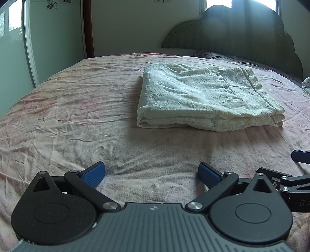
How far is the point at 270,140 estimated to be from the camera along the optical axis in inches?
6.47

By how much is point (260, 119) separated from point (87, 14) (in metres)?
1.65

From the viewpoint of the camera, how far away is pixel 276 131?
186 mm

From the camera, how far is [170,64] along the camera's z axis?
1.004ft

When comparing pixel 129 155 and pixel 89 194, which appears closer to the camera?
pixel 89 194

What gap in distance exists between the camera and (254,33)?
0.99 metres

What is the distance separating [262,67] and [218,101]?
5.032ft

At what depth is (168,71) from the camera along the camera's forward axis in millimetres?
292

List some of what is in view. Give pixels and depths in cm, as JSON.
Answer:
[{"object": "bed", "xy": [68, 120], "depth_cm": 20.0}, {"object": "pants", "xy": [205, 98], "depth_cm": 21.3}]

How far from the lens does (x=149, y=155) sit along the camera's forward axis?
0.498ft

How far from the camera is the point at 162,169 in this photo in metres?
0.14

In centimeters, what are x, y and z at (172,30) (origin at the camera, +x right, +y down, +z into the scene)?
(17.6, -92.9, 111.8)

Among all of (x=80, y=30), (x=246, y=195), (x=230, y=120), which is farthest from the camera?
(x=80, y=30)

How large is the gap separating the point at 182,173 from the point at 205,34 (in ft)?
4.74

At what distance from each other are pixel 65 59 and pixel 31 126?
40.69 inches

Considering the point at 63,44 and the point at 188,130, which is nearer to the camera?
the point at 188,130

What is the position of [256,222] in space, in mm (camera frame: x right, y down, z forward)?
(47, 43, 42)

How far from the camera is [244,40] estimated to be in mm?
1070
